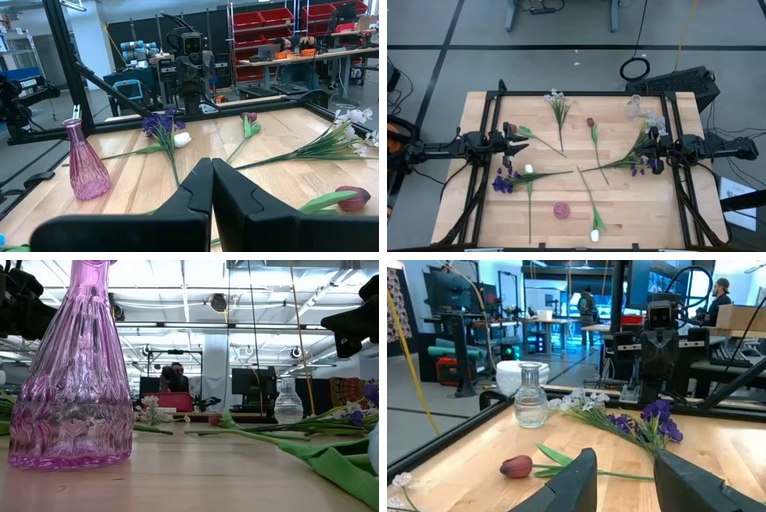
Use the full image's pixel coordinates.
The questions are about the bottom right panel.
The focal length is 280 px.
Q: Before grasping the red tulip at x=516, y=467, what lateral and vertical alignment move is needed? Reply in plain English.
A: Slide 5.3 in left and 6.0 in down.
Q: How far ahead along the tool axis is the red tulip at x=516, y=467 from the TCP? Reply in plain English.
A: Estimated 10.4 in.
